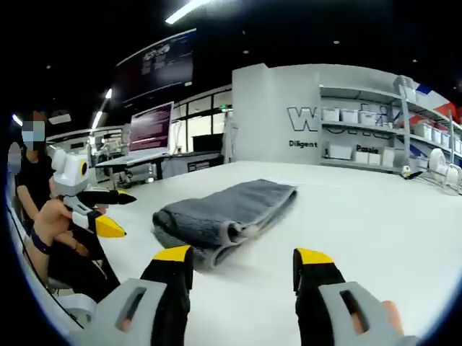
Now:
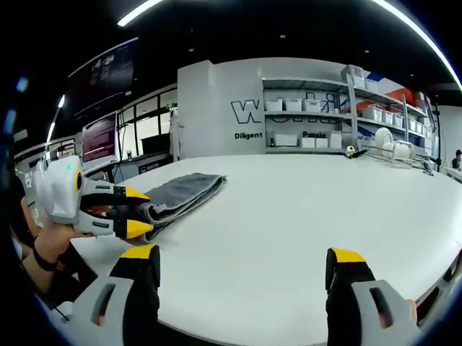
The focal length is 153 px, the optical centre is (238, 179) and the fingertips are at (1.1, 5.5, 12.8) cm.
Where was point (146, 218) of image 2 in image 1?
[220, 238]
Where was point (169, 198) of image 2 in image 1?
[243, 209]
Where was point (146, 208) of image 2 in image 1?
[223, 226]
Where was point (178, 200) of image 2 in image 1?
[254, 213]
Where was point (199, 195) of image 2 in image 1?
[277, 208]
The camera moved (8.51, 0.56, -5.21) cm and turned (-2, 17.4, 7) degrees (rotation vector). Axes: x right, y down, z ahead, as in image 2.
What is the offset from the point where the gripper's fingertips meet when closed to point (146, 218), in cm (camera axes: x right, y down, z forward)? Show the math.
Match in image 1: (220, 238)
Lens distortion: too large to triangulate
Depth ≈ 20.6 cm
Right of the camera ≈ -14.5 cm
Down from the camera ≈ 6.2 cm
Offset = (right, down, depth) - fingertips = (-14.5, 6.2, 20.6) - (1.1, 5.5, 12.8) = (-15.6, 0.7, 7.8) cm
Would the fingertips close on that exact spot? no
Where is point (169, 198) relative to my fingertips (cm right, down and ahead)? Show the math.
Match in image 1: (243, 209)
Lens distortion: too large to triangulate
Depth ≈ 33.2 cm
Right of the camera ≈ -16.3 cm
Down from the camera ≈ 4.5 cm
Offset = (right, down, depth) - fingertips = (-16.3, 4.5, 33.2) - (1.1, 5.5, 12.8) = (-17.4, -1.0, 20.4) cm
Would the fingertips close on that exact spot? no
